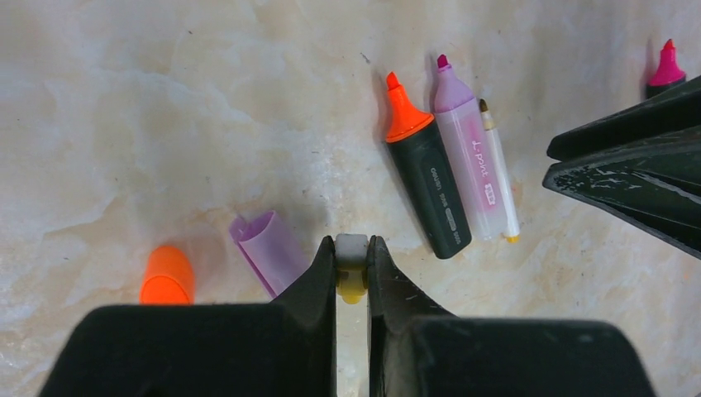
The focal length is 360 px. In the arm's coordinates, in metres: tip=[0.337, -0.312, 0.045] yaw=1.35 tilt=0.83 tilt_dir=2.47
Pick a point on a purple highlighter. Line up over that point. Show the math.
Purple highlighter: pixel (266, 243)
Where the gripper would land: (332, 231)
Offset right in the image ≈ -0.036 m
Offset up in the image ≈ 0.003 m
Image right, in the arm's axes = (cos(yaw), sin(yaw)) = (cos(1.35), sin(1.35)) = (0.219, 0.976)
Image up, in the arm's axes = (-sin(yaw), cos(yaw)) = (-0.976, 0.219)
Move = offset right · image right + offset up · image up = -0.036 · (0.219, 0.976) + 0.003 · (-0.976, 0.219) = (-0.011, -0.034) m
New position = tip + move = (0.337, -0.312) + (-0.011, -0.034) = (0.326, -0.346) m
Length of the move = √((-0.011)² + (-0.034)²) = 0.036 m
Lined up before the move (within 0.02 m)? 0.036 ≥ 0.02, so no
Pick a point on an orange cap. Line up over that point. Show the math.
Orange cap: pixel (169, 277)
Where the gripper would land: (332, 231)
Offset right in the image ≈ -0.070 m
Offset up in the image ≈ -0.003 m
Image right, in the arm's axes = (cos(yaw), sin(yaw)) = (cos(1.35), sin(1.35)) = (0.219, 0.976)
Image up, in the arm's axes = (-sin(yaw), cos(yaw)) = (-0.976, 0.219)
Move = offset right · image right + offset up · image up = -0.070 · (0.219, 0.976) + (-0.003) · (-0.976, 0.219) = (-0.012, -0.069) m
New position = tip + move = (0.337, -0.312) + (-0.012, -0.069) = (0.325, -0.381) m
Length of the move = √((-0.012)² + (-0.069)²) = 0.070 m
Lined up before the move (within 0.02 m)? 0.070 ≥ 0.02, so no
